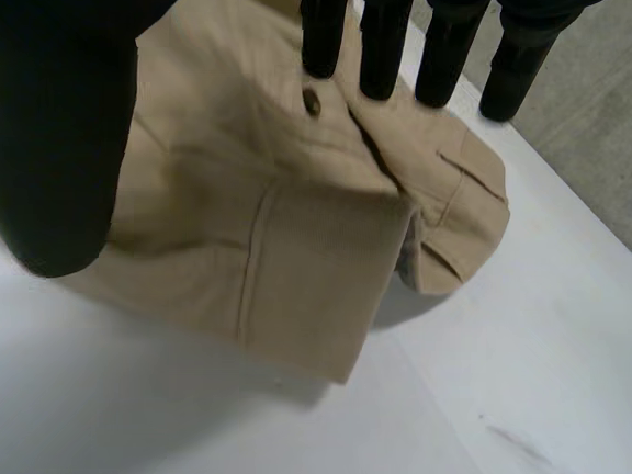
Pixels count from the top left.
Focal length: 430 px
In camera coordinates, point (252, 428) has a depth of 0.16 metres.
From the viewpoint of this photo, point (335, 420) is 0.17 metres away.
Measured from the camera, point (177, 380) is 0.15 metres away.
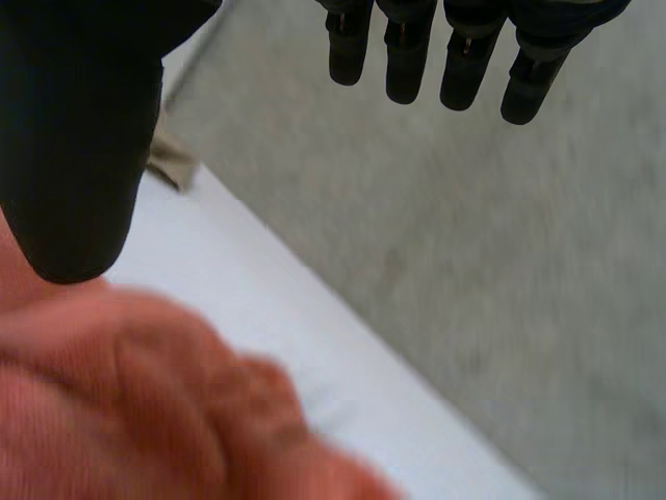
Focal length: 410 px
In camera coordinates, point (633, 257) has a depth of 0.50 metres.
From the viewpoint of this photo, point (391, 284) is 0.63 metres away.
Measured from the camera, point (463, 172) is 0.60 metres away.
